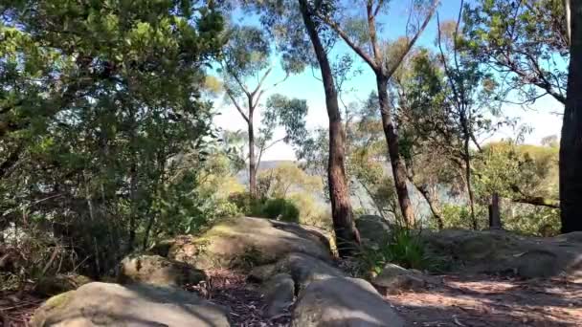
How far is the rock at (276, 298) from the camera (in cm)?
441.4
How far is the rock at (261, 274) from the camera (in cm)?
536.7
